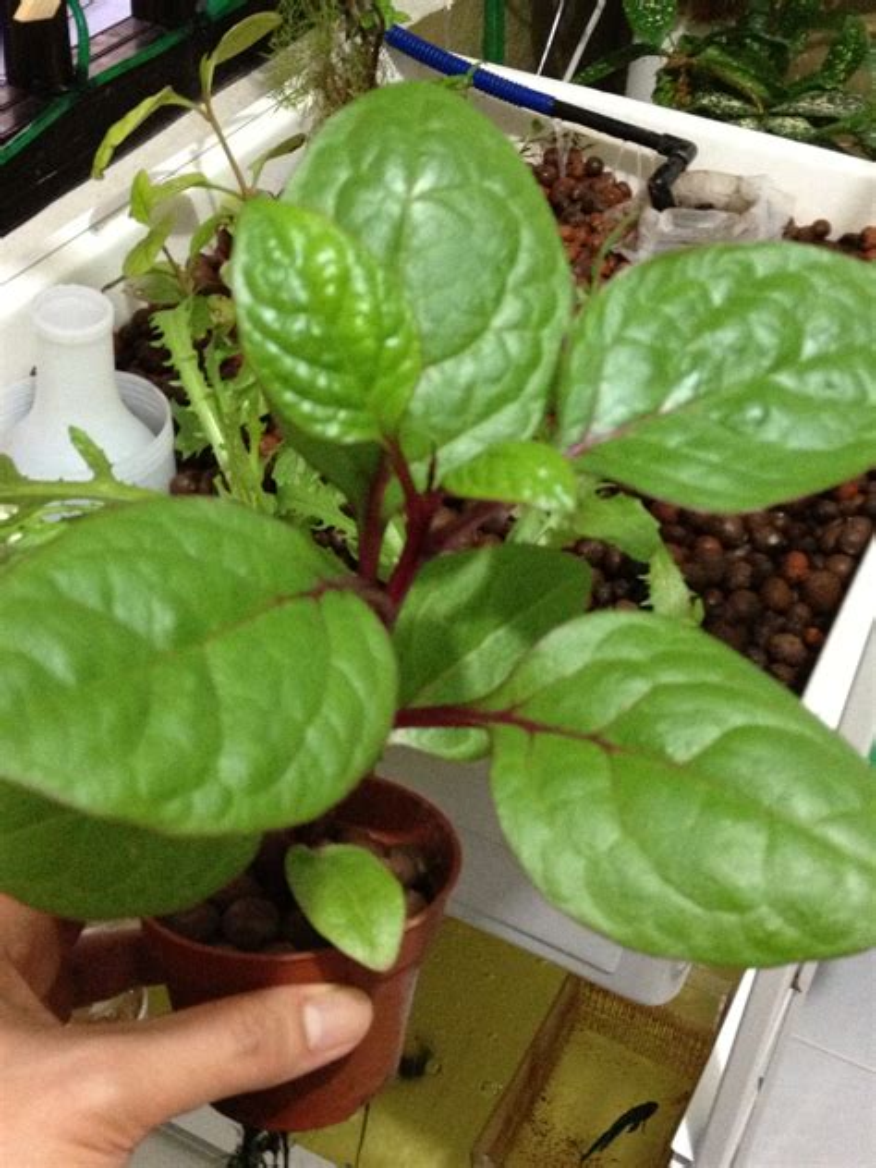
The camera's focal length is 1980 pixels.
> Please report the distance between the lens and the large green leaf located at (x=451, y=257). In mm, please. Return JSON.
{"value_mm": 455}
> Give the 3D distance separating the large green leaf located at (x=451, y=257) and the pot rim located at (x=329, y=949). In mm, please. Return JSON.
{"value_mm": 175}
> Length of the large green leaf located at (x=451, y=257) (longest side) (mm)? Return JSON.
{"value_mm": 86}
> How long do you think the pot rim is (mm)? Return JSON.
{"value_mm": 77}
> depth from camera for the pot rim
In mm, please. Return JSON.
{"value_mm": 498}
